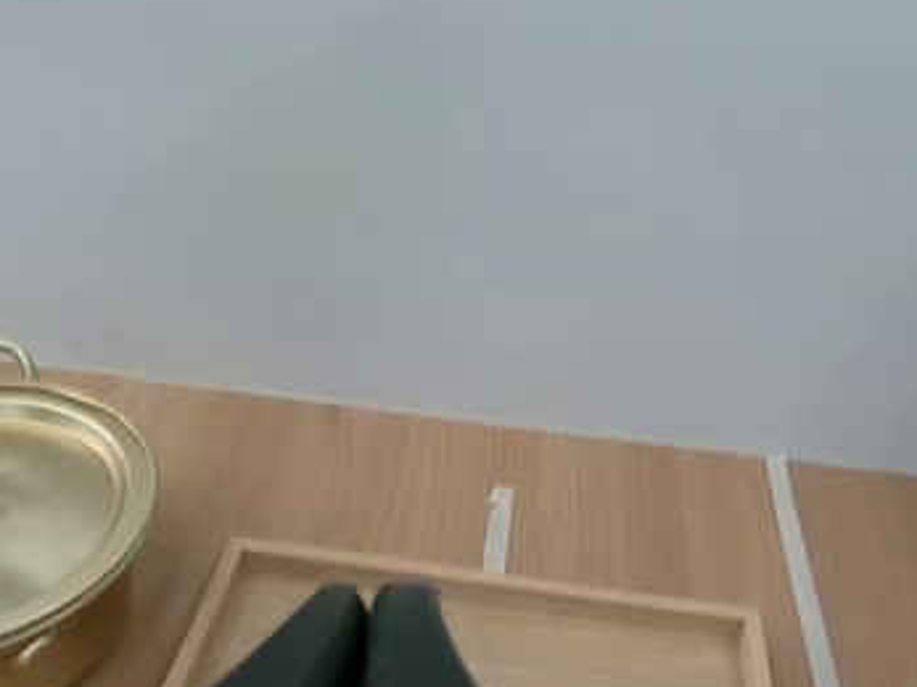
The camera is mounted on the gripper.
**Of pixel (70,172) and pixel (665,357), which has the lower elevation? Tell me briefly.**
Pixel (665,357) is lower.

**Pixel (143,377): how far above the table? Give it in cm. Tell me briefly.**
It's 0.0 cm up.

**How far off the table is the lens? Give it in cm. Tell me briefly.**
The camera is at 38.6 cm.

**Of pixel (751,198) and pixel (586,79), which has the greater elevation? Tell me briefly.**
It's pixel (586,79).

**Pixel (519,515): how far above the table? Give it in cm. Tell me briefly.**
It's 0.0 cm up.

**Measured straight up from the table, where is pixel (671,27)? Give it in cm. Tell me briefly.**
Its height is 25.1 cm.

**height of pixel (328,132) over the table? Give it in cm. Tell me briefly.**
Its height is 17.7 cm.

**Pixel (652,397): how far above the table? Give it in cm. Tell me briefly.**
Its height is 3.3 cm.

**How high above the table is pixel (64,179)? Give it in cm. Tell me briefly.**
It's 13.2 cm up.

